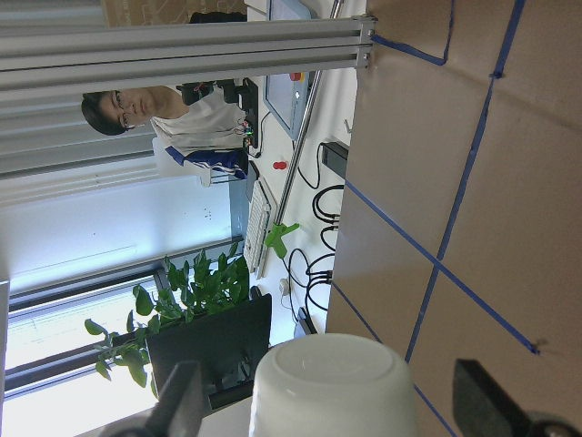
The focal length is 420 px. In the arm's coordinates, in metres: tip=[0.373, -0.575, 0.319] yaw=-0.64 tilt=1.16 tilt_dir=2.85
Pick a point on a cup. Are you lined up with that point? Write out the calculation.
Cup: pixel (331, 387)
Going straight down, the gripper lands at: (323, 370)
Error right in the picture ≈ 0.021 m
Error up in the picture ≈ 0.016 m, ignoring height (the point only appears below the landing spot because of the viewpoint)
Picture right, in the arm's axes = (cos(yaw), sin(yaw)) = (cos(-0.64), sin(-0.64)) = (0.802, -0.597)
Picture up, in the arm's axes = (-sin(yaw), cos(yaw)) = (0.597, 0.802)
Move = error right * picture right + error up * picture up = 0.021 * (0.802, -0.597) + 0.016 * (0.597, 0.802) = (0.026, 0.000) m
New position = tip + move = (0.373, -0.575) + (0.026, 0.000) = (0.399, -0.575) m
Distance to move = sqrt(0.026^2 + 0.000^2) = 0.026 m
Lined up (within 0.02 m)? 0.026 >= 0.02, so no
